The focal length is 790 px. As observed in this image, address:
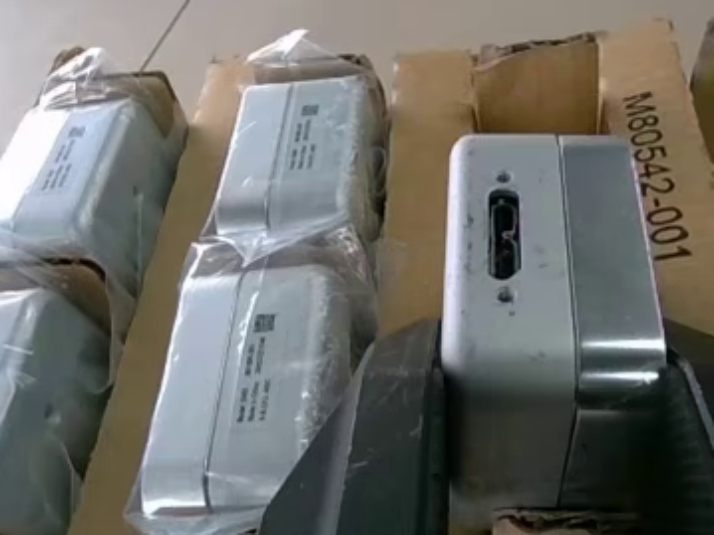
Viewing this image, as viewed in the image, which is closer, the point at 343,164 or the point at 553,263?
the point at 553,263

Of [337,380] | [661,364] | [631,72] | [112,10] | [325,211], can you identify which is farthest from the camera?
[112,10]

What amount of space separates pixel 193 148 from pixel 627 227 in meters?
0.104

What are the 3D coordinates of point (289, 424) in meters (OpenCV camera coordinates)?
(-0.008, 0.020, 0.102)

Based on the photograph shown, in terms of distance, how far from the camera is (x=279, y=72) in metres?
0.157

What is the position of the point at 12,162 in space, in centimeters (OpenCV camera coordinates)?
(-6.4, -2.0, 15.6)

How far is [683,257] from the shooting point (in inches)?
4.91

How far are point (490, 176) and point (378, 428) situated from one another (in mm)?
38

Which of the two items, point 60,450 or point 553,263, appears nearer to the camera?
point 553,263

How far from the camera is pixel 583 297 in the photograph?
0.266 feet

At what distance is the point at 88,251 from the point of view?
13.9 cm

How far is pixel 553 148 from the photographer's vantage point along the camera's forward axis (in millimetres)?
99

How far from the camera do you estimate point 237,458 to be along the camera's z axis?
0.102 meters

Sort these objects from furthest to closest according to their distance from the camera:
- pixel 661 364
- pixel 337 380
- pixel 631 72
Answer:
pixel 631 72 > pixel 337 380 > pixel 661 364

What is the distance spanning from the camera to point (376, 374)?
0.084 meters

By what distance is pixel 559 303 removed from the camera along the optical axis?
3.19 inches

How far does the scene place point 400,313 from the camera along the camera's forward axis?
12.7cm

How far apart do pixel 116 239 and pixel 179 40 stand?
0.127 meters

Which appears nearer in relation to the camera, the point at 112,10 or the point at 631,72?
the point at 631,72

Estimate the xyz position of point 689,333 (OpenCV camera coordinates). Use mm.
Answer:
(37, 7, 85)

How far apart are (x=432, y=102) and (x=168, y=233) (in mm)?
58

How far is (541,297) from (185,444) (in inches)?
2.07

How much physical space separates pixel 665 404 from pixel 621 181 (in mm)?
29
